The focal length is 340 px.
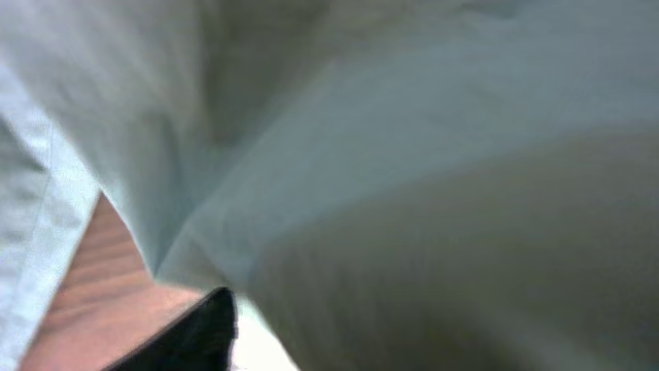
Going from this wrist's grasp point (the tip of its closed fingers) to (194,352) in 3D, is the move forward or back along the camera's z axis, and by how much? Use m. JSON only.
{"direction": "back", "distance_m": 0.018}

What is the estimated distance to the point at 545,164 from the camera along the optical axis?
179 mm

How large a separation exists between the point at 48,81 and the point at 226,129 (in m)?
0.080

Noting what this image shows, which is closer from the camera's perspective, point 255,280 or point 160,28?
point 160,28

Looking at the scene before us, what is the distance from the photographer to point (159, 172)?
0.161 meters

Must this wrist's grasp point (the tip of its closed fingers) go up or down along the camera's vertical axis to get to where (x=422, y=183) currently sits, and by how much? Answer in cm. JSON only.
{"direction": "up", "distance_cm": 3.5}

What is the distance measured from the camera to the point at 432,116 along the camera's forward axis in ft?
0.564

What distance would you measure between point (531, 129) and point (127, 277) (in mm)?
227

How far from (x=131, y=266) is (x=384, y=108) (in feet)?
0.495

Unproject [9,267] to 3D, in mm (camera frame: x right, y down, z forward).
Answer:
(-158, 40, 162)

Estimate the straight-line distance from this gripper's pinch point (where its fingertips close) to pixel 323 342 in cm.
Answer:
9.9

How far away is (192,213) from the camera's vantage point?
0.164 metres

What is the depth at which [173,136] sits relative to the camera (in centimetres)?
15.9

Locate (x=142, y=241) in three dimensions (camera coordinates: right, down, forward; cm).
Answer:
(-9.5, 2.8, 16.7)

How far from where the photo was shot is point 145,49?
150mm

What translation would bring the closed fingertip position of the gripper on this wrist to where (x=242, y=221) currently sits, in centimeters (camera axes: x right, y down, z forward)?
(-4.3, -1.6, 6.9)

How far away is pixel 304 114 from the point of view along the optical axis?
0.162m

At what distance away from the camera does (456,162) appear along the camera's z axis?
17.7 cm

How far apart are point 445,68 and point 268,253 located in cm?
12.9

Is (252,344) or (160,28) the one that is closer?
(160,28)

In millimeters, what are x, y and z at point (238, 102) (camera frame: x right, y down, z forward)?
(-45, -40, 159)

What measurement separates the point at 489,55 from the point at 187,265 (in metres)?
0.188

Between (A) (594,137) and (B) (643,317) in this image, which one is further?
(A) (594,137)

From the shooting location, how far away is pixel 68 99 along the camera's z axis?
0.152 metres

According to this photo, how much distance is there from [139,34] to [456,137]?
160 millimetres
